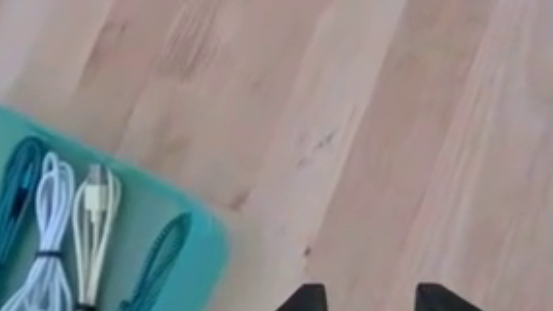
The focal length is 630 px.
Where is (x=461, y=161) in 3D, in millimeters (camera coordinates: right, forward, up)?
(99, 330, -3)

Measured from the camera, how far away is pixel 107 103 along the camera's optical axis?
1.348ft

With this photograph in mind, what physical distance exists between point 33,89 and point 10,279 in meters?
0.127

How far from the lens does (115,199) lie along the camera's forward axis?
38.0cm

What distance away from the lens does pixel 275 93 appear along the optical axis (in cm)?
37.5

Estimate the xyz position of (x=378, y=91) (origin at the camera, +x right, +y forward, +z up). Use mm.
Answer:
(58, 355, 36)

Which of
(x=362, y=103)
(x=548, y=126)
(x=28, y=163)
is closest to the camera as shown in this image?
(x=548, y=126)

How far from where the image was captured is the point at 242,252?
356 millimetres

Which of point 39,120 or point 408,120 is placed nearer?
point 408,120

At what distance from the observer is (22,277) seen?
0.393 m

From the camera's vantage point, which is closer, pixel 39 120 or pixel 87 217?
pixel 87 217

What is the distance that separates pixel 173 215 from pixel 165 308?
0.059m

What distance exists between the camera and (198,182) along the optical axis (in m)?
0.376

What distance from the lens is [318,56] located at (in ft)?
1.221

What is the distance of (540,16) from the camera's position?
0.337 metres

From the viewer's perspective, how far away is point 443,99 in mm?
342

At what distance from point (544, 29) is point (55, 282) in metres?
0.314

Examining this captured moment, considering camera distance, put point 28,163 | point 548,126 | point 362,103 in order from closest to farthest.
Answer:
point 548,126 < point 362,103 < point 28,163

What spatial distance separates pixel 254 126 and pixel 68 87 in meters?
0.137

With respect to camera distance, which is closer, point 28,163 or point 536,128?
point 536,128

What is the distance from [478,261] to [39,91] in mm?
303

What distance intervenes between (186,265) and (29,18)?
22.6 centimetres

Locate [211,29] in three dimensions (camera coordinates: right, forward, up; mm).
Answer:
(-40, 400, 78)
